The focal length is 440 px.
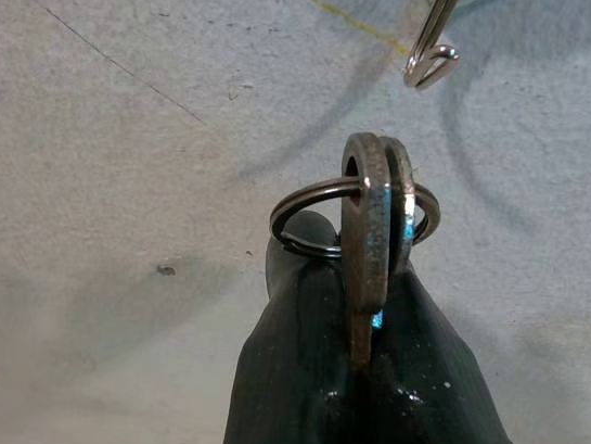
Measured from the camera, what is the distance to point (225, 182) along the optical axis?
15.3cm

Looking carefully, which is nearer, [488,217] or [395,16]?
[395,16]

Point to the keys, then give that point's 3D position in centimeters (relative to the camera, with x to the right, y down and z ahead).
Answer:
(369, 197), at (1.0, -0.3, 6.2)

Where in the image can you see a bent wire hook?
(434, 62)

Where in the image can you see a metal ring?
(305, 212)

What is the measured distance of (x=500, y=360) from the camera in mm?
189

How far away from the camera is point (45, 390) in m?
0.335

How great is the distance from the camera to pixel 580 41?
101 mm

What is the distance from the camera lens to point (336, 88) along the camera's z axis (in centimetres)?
12.0

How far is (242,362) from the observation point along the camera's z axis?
65 millimetres

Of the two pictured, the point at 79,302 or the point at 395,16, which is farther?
the point at 79,302

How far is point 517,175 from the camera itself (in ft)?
0.425

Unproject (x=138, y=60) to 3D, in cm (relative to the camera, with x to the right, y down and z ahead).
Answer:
(-4.5, -4.6, 12.5)

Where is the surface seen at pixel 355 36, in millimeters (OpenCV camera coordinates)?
(15, -46, 109)

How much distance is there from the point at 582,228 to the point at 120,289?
20.0 centimetres

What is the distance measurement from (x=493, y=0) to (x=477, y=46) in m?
0.011

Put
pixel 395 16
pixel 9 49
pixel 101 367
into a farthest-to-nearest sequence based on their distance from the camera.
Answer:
pixel 101 367, pixel 9 49, pixel 395 16

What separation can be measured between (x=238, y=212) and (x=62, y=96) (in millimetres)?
67

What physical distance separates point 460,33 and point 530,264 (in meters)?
0.086

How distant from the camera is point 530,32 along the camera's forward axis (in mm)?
101
